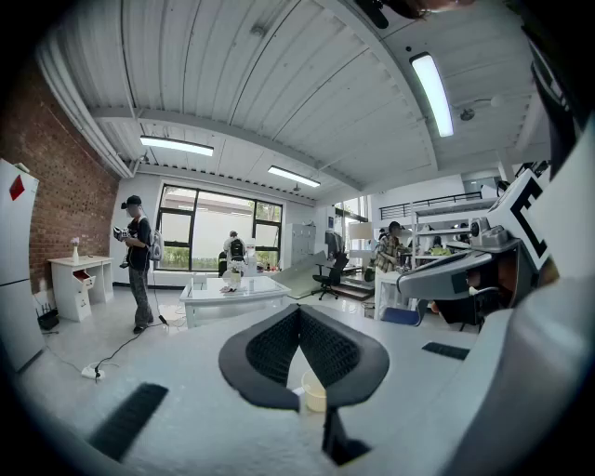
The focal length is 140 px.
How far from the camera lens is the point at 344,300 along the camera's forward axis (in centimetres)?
279.5

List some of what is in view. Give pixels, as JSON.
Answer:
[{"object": "bin", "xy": [315, 393]}]

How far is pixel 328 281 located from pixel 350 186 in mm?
2332

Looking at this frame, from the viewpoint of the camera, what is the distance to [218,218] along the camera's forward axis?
11.751 ft

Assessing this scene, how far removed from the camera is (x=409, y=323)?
0.98 m

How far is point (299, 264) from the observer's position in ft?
13.08

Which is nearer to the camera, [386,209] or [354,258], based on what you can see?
[354,258]

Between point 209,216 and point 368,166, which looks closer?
point 368,166

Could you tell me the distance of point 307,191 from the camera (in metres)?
4.28

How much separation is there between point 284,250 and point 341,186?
2602mm

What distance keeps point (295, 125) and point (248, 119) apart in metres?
0.67

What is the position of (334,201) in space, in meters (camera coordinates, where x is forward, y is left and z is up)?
(4.371, -1.207, 1.087)

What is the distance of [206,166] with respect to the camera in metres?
2.75

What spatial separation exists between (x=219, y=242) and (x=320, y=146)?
132.20 inches

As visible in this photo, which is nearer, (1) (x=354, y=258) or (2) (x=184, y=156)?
(2) (x=184, y=156)

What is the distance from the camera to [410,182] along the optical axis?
2556 mm

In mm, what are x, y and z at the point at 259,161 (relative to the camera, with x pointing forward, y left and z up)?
(2693, 772, 1545)

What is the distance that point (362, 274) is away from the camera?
4407 mm
